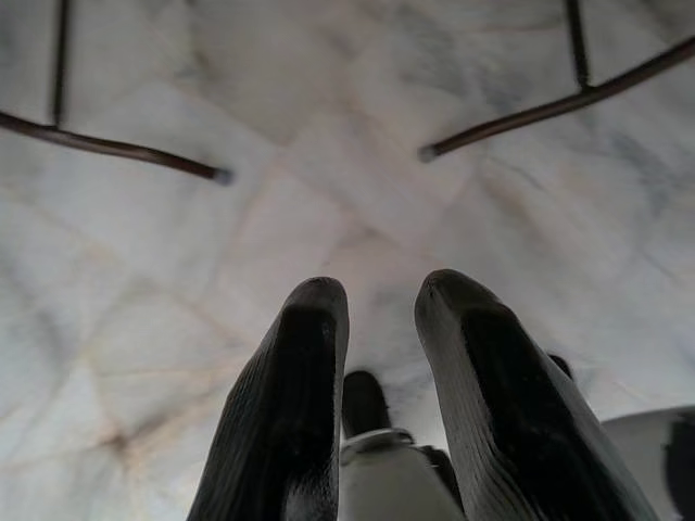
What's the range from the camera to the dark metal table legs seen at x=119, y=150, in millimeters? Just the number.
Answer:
648
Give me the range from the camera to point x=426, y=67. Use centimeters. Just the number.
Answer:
80.4
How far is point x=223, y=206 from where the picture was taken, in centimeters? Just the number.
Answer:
71.1
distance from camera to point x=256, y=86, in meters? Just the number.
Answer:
0.799
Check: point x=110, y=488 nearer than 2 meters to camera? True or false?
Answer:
True.
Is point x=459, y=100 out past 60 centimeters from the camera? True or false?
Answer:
True.
